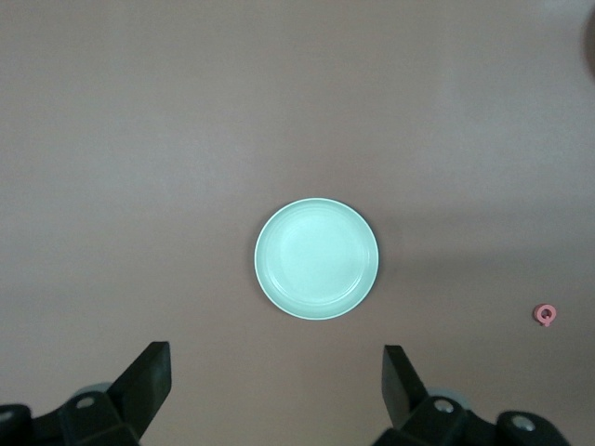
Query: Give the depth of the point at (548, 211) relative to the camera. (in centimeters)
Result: I'd estimate 60.0 centimeters.
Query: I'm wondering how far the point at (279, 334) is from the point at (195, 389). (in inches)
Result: It comes to 7.1 inches.
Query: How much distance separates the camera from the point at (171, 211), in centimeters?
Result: Roughly 59.6 centimeters.
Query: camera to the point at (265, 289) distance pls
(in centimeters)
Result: Estimated at 58.8 centimeters.
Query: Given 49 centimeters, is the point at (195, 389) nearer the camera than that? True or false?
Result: False
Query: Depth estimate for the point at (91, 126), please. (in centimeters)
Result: About 58.0 centimeters.
